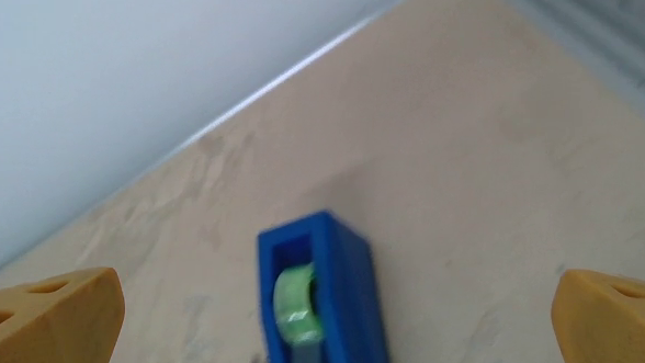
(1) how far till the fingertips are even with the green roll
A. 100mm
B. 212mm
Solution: A. 100mm
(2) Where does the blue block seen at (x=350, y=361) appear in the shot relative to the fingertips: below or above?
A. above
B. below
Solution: B. below
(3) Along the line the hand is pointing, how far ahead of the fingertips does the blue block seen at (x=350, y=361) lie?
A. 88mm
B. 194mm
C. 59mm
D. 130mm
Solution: A. 88mm
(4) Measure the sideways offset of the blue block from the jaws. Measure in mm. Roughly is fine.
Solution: 7mm right
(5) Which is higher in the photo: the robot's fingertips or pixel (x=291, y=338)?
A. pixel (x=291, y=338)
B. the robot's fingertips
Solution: B. the robot's fingertips
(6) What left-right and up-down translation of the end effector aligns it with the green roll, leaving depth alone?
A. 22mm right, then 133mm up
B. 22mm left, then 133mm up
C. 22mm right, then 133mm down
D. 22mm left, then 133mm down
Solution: D. 22mm left, then 133mm down
